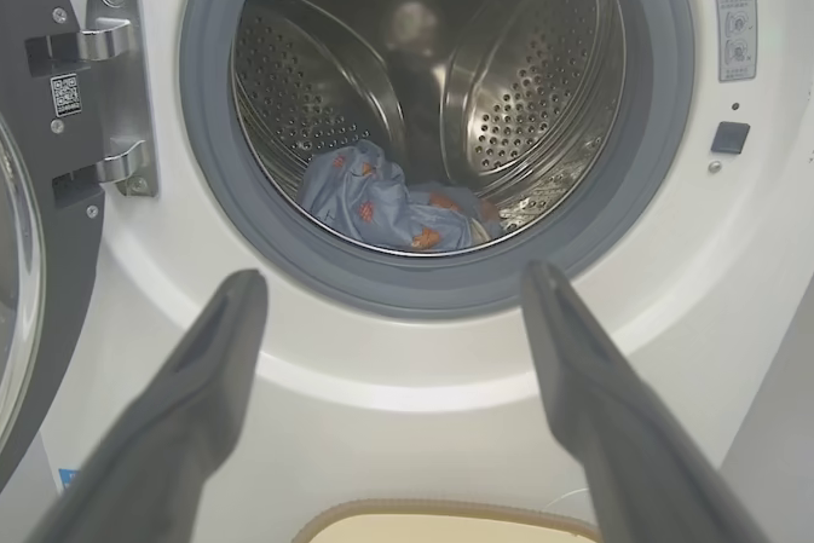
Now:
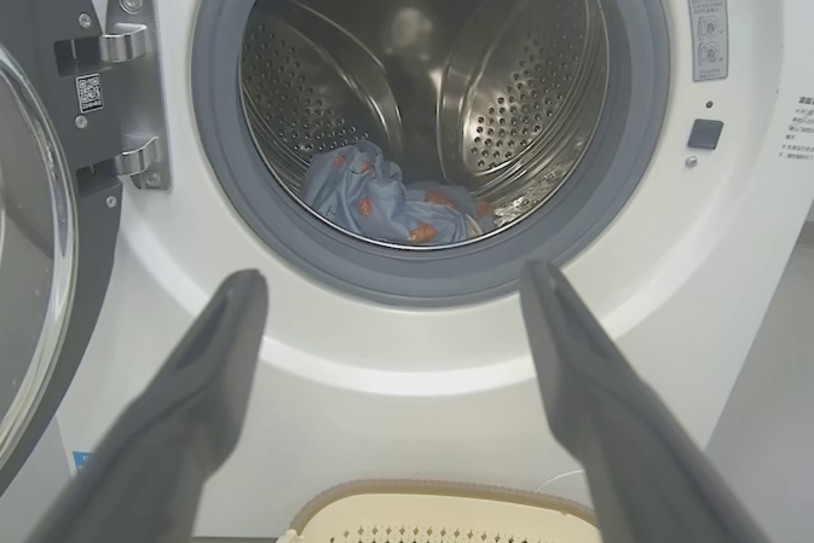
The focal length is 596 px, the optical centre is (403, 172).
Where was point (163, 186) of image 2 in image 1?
[150, 193]
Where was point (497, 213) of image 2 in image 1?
[502, 215]
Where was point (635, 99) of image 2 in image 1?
[656, 101]
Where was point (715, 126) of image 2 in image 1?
[741, 129]
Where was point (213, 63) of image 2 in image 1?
[203, 61]
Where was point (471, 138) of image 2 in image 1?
[475, 137]
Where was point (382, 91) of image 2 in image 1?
[384, 88]
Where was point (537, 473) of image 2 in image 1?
[543, 491]
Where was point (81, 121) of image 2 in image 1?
[57, 125]
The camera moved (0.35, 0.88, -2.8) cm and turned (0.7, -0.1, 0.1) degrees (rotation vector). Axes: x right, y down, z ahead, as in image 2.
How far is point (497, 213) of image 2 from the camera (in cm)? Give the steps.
Same point in image 1: (502, 215)
Lens distortion: small
Without the rotation = (502, 215) rotated by (-0.7, 0.1, -0.1) degrees = (503, 222)
Shift in y = 222 − 213 = 9 px, too small to triangulate
Depth by eye ≈ 56.1 cm
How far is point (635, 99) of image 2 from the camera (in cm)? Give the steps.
Same point in image 1: (656, 101)
Lens distortion: small
Without the rotation = (656, 101) rotated by (-0.7, 0.1, -0.1) degrees = (657, 108)
Shift in x = 657 − 635 = 22 px
Pixels from centre = 657 − 403 = 254 px
Depth = (focal length × move right − pixels from centre × move ahead) / shift = (596 × 0.35 − 254 × (-2.8)) / 22 = (208.6 − (-711.2)) / 22 = 919.8 / 22 = 41.8 cm
